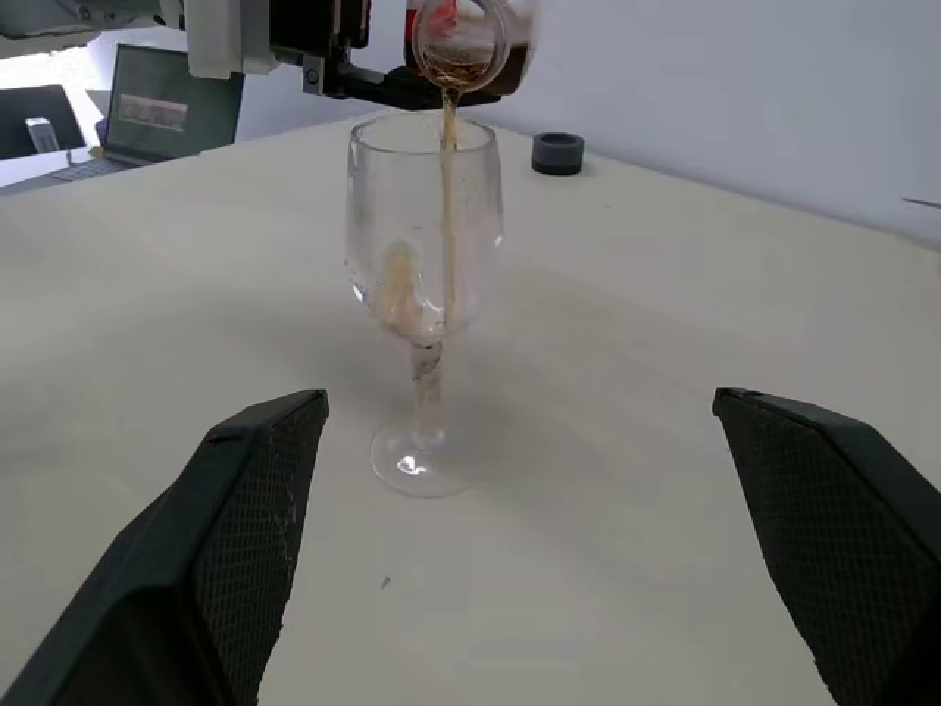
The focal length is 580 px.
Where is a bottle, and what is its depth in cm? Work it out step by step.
Pixel: (468, 44)
Edges: (406, 47), (535, 47)
Size in the image = 535 - 406 = 129 px
Actual size ≈ 5.3 cm
Distance = focal length · actual size / size in the image = 580 · 5.3 / 129 = 23.8 cm
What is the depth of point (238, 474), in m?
0.068
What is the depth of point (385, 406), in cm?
35.1
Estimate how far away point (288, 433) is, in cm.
8.4
